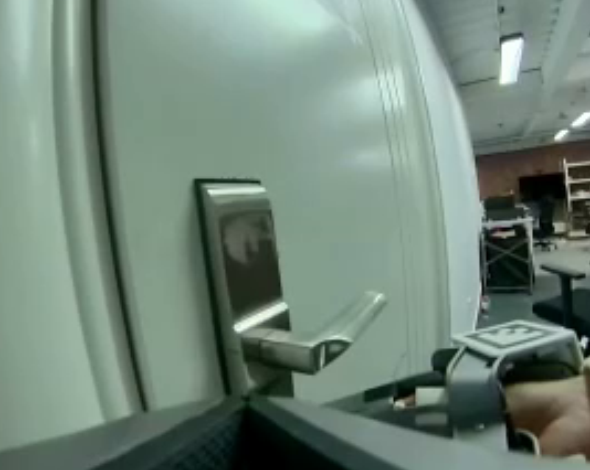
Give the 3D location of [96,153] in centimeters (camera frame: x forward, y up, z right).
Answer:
(15.1, 4.3, -10.1)

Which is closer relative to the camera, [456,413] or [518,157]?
[456,413]

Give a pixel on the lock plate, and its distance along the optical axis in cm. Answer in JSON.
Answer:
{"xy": [239, 259], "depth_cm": 22.3}

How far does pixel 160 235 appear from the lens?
0.182 m

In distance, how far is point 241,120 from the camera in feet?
0.830

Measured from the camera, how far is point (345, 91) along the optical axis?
453 millimetres

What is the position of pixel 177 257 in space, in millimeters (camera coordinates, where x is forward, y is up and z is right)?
(191, -13, -70)

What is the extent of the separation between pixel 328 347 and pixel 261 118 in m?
0.192

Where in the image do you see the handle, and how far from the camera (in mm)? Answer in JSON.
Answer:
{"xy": [321, 338], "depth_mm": 214}

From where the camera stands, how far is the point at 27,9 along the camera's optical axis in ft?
0.369

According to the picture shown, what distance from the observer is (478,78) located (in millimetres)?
3431

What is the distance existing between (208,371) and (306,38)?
369 millimetres

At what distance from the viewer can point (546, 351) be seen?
210mm

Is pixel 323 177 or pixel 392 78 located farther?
pixel 392 78

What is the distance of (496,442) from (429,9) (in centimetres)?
275.2

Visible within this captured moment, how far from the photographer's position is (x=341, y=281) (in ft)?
1.267

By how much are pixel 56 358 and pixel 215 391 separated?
113mm

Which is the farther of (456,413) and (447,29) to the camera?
(447,29)

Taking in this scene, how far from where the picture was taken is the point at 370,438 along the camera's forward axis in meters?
0.076
